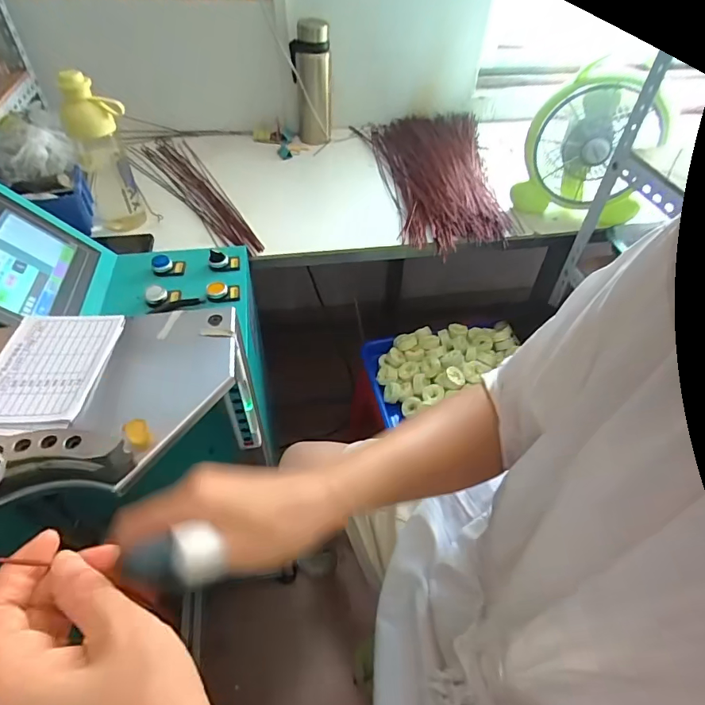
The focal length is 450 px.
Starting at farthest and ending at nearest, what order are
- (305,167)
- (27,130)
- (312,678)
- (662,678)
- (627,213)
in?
(312,678) > (305,167) > (627,213) > (27,130) > (662,678)

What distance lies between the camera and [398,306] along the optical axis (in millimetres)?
1573

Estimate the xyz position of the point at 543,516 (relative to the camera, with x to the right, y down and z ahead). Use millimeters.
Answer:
(117, 101, 276)

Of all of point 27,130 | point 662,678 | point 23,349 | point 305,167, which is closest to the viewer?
point 662,678

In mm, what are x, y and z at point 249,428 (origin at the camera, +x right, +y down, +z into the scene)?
(-129, 95, 564)

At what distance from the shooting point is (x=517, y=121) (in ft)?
3.795

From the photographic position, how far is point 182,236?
78.7 cm

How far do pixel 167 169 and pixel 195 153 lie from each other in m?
0.094

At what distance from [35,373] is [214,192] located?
590 millimetres

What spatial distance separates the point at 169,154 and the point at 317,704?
166.6cm

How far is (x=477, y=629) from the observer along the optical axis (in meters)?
0.327

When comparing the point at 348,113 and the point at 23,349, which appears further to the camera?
the point at 348,113

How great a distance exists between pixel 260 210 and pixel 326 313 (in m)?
0.514

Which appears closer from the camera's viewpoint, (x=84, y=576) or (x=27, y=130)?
(x=84, y=576)

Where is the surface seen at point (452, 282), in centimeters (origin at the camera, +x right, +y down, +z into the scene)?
(34.0, -24.0, 153.7)

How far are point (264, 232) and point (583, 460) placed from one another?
109.8cm

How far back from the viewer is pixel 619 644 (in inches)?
8.36

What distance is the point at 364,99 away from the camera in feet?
3.515

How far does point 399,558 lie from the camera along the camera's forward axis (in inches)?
19.24

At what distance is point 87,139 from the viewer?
71.3 centimetres

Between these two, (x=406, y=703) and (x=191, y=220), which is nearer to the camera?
(x=406, y=703)

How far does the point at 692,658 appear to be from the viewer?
7.06 inches

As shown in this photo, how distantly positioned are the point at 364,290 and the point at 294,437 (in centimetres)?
52.5
